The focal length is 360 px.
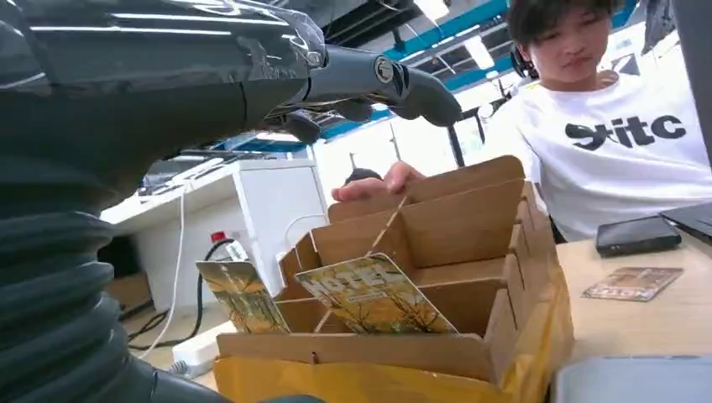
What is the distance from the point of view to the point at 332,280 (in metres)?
0.15

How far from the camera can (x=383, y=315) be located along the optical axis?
15.1 cm

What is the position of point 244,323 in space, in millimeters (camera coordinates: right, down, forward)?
(-66, 68, 203)

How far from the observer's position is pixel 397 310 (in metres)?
0.14

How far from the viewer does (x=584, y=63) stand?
0.73m

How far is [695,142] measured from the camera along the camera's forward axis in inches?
26.19

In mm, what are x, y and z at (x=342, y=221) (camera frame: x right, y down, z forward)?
(-18, 16, 329)

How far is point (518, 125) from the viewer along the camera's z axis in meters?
0.79

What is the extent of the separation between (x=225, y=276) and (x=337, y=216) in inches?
6.14

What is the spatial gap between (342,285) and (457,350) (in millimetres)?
51

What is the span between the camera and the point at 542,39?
71.0cm

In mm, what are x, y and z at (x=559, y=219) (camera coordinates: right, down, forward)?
(420, 34, 761)

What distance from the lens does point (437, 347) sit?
0.14 metres

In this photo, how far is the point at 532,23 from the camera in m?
0.70

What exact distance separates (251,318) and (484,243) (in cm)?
16.1
